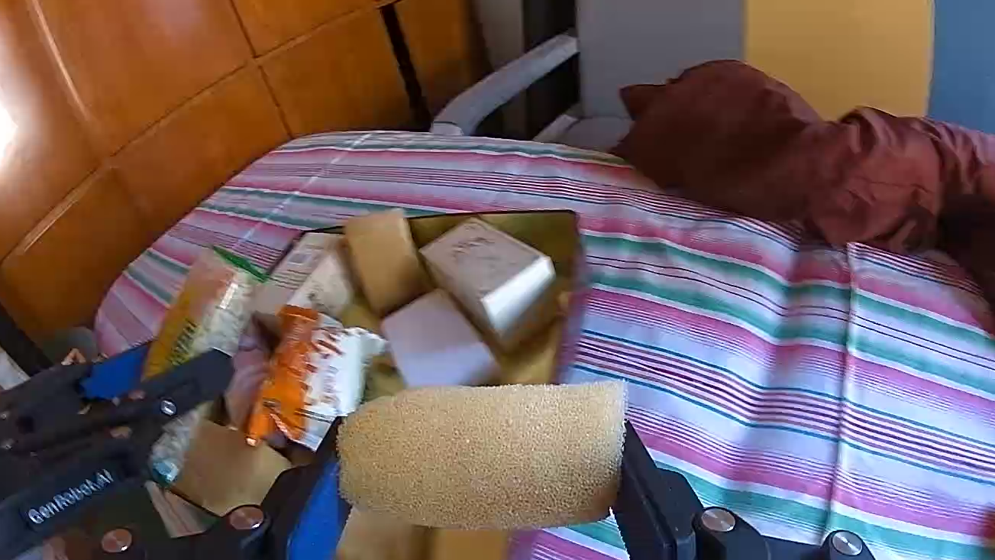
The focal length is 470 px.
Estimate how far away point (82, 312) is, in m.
0.680
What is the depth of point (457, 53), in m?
1.298
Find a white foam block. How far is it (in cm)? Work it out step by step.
Location: (437, 347)
Opposite edges: (399, 372), (473, 328)
Apparent size = √((473 - 399)² + (372 - 328)²) = 86 px
Real size ≈ 5.8 cm
Distance from the camera = focal length · real size / apparent size = 470 · 5.8 / 86 = 31.7 cm
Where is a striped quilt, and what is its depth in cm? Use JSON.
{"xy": [819, 388], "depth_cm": 24.1}
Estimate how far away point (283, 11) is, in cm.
84.8
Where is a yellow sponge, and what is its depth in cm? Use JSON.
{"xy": [522, 454], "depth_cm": 9.7}
